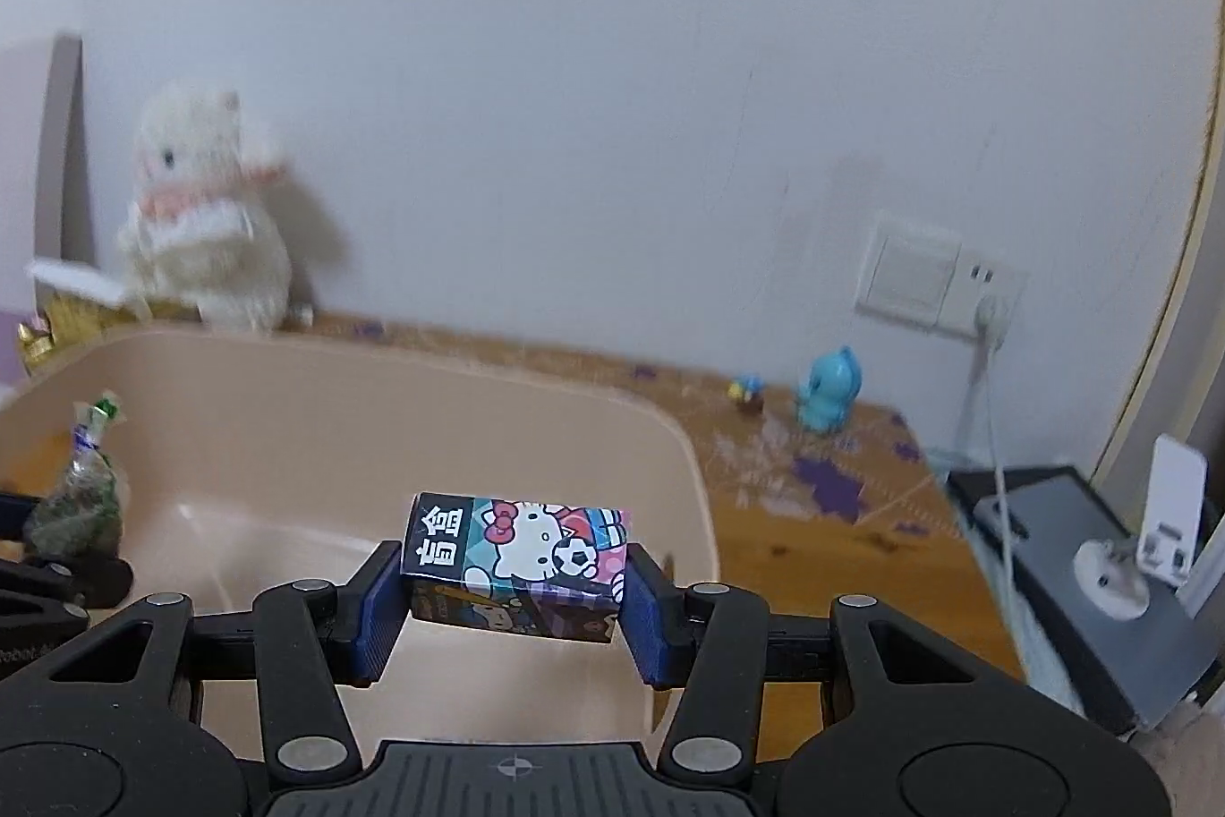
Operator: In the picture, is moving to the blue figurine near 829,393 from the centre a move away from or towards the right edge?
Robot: towards
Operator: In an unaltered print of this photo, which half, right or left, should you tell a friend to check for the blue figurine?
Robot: right
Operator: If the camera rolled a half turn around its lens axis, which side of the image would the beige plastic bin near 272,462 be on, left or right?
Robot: right
